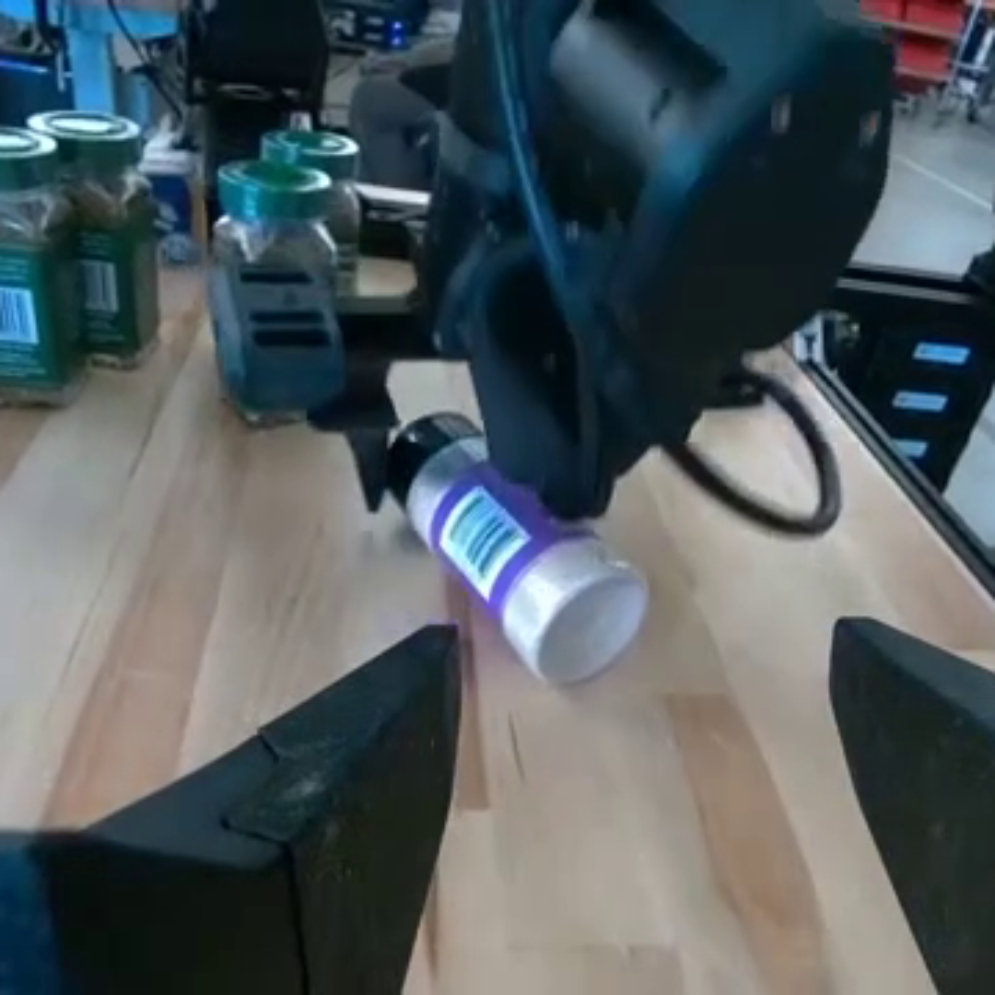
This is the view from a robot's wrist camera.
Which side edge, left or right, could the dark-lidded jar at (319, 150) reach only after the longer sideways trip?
right
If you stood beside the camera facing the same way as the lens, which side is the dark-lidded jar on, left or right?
left
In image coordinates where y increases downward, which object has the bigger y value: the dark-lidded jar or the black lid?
the black lid
